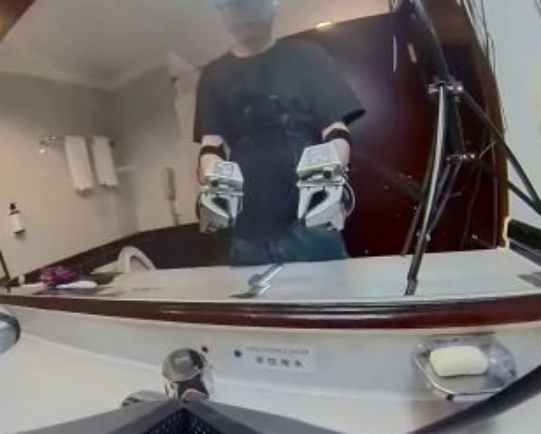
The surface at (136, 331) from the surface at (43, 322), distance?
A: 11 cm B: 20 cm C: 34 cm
C
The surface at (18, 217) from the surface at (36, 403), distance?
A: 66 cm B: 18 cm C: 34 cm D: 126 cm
D
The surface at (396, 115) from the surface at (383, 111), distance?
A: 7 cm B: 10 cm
A
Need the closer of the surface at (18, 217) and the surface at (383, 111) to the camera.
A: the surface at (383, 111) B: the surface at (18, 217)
B
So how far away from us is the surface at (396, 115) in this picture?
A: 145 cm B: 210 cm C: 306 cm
A
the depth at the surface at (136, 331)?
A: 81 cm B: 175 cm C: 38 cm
C
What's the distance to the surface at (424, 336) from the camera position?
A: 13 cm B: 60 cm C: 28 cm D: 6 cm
C
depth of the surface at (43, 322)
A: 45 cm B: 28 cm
A
